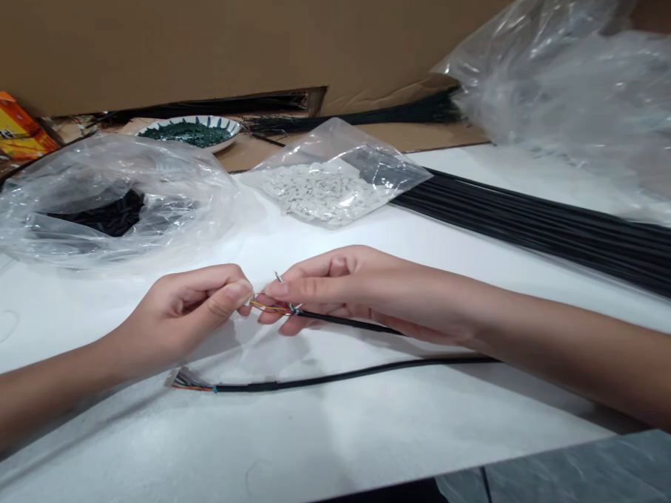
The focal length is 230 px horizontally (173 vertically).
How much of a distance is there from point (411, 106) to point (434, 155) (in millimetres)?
177

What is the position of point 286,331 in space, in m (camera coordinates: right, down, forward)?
(-0.028, 0.062, 0.133)

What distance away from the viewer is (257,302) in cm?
13.4

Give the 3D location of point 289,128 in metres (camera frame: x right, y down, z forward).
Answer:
(-0.082, -0.289, 0.413)

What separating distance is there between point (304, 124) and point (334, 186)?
0.253 m

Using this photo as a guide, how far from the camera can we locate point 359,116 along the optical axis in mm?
489

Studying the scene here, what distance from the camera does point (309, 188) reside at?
290mm

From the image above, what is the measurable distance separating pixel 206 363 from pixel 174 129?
50.3 centimetres

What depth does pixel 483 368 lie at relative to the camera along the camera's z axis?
0.197m

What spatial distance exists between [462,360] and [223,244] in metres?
0.234

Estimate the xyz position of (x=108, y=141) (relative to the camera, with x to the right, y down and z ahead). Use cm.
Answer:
(-21.0, -14.1, 17.1)

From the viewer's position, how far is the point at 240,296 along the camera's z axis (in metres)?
0.125

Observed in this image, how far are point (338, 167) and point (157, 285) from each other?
283mm

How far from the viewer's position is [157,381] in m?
0.132

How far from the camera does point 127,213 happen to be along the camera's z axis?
221mm

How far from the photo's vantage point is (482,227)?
0.980 feet

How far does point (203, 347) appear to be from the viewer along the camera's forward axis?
0.518 ft

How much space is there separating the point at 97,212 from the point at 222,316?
243 millimetres
